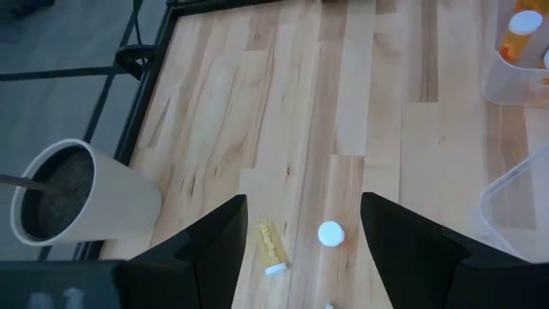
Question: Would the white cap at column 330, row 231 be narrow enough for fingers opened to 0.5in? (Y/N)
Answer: N.

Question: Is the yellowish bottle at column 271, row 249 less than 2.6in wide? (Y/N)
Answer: Y.

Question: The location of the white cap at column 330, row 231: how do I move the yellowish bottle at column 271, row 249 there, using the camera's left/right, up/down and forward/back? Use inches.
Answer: right: 2.5; up: 1.7; back: 2.9

